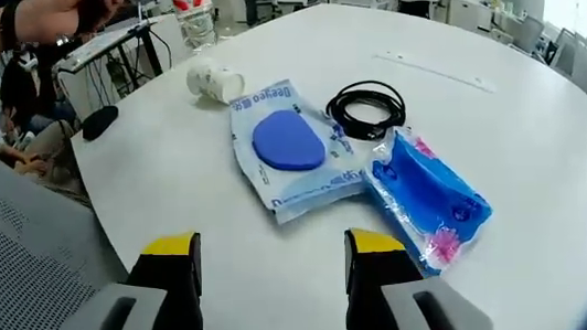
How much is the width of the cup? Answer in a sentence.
The physical width of the cup comes out to 53 millimetres.
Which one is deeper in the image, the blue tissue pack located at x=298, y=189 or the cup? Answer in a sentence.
Given the cup and the blue tissue pack located at x=298, y=189, the farther one from the lens is the cup.
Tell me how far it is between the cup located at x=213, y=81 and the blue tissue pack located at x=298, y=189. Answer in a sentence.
In the real scene, the cup located at x=213, y=81 and the blue tissue pack located at x=298, y=189 are separated by 220 millimetres, point to point.
